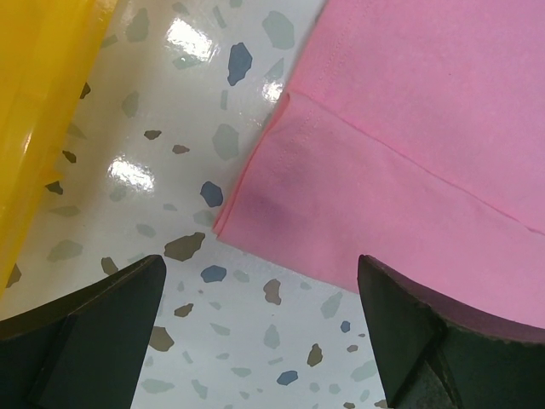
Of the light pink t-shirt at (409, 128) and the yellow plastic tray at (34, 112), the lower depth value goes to the yellow plastic tray.
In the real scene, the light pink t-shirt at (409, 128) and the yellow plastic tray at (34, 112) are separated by 188mm, point to point.
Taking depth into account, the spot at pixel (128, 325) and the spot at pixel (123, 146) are 106mm apart.
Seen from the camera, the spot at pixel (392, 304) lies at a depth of 104mm.
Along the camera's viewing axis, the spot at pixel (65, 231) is 187mm out.
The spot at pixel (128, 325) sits 110mm from the camera.
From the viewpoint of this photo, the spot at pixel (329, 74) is 186mm away.
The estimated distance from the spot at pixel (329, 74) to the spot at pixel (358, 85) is 18mm.
